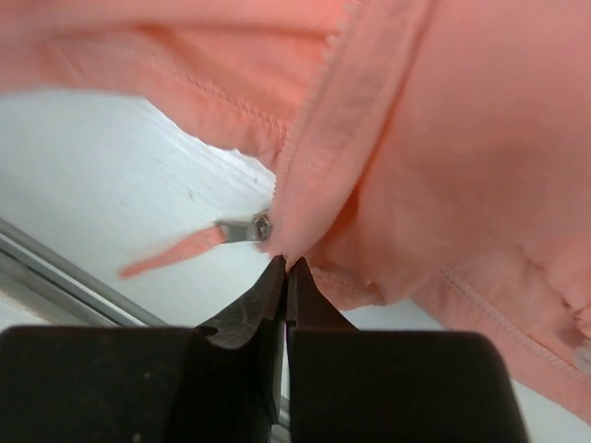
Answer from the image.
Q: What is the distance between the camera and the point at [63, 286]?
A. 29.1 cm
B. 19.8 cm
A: B
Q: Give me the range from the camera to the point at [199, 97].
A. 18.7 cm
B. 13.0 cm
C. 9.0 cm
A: B
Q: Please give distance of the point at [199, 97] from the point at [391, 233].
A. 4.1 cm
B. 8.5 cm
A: B
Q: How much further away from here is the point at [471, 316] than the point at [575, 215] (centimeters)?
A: 2.5 cm
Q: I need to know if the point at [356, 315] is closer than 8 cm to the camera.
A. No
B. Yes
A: A
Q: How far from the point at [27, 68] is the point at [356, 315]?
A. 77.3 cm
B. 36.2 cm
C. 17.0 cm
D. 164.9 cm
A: C
